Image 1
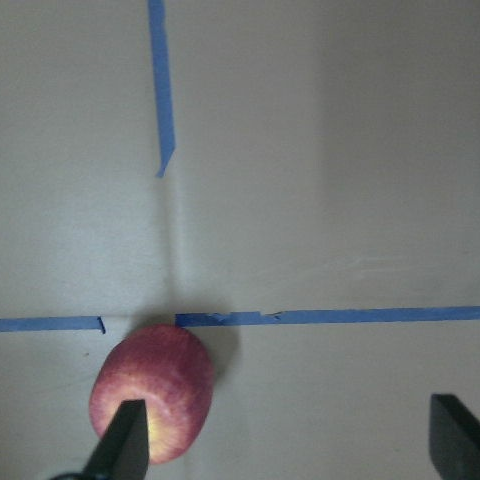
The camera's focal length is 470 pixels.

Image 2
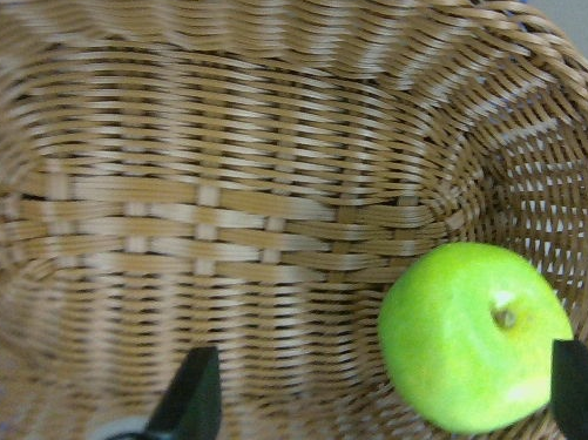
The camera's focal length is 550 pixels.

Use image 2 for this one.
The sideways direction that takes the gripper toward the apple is right.
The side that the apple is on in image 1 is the left.
